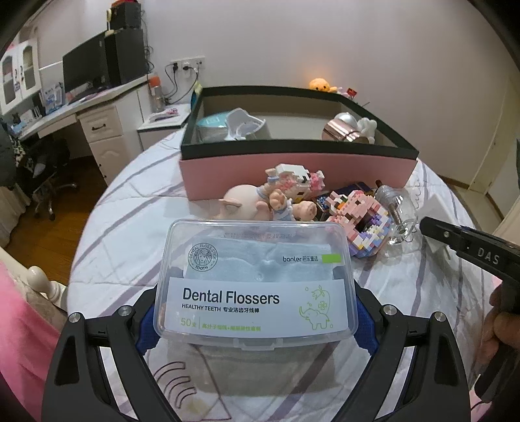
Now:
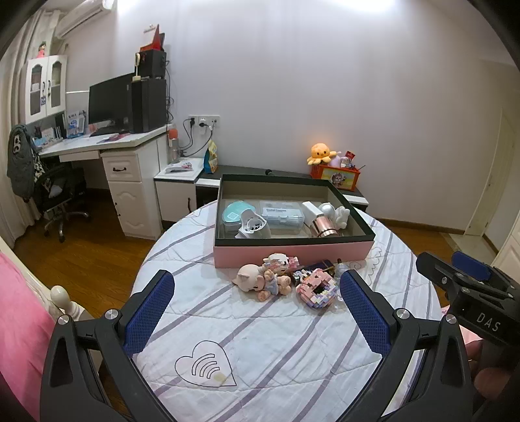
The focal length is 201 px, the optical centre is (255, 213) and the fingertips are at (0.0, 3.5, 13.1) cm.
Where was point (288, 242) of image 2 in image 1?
[301, 147]
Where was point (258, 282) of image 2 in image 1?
[259, 214]
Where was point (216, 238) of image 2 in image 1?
[184, 146]
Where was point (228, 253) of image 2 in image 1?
[206, 169]
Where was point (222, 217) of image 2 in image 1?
[197, 122]
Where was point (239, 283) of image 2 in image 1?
[225, 220]
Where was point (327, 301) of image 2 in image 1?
[379, 244]
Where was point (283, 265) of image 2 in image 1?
[302, 182]
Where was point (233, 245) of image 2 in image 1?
[213, 156]
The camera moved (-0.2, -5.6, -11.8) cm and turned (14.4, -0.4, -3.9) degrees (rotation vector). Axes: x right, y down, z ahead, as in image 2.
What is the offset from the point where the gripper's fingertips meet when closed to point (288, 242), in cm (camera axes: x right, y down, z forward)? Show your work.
Match in image 1: (301, 147)
Lens distortion: too large to triangulate
Depth ≈ 29.2 cm
Right of the camera = (x - centre x) * depth / focal length = (288 - 255) * 29.2 / 201 = 4.8 cm
Down from the camera = (y - centre y) * depth / focal length = (242 - 213) * 29.2 / 201 = 4.2 cm
Offset = (right, down, depth) - fingertips = (4.8, 4.2, 29.2) - (0.0, 3.5, 13.1) = (4.8, 0.7, 16.1) cm
Is that point where the fingertips would close? no
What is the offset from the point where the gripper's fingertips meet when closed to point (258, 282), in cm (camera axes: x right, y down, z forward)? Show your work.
Match in image 1: (259, 214)
Lens distortion: too large to triangulate
Depth ≈ 25.9 cm
Right of the camera ≈ 0.5 cm
Down from the camera ≈ 9.3 cm
Offset = (right, down, depth) - fingertips = (0.5, 9.3, 25.9) - (0.0, 3.5, 13.1) = (0.5, 5.8, 12.8) cm
Is that point where the fingertips would close? no
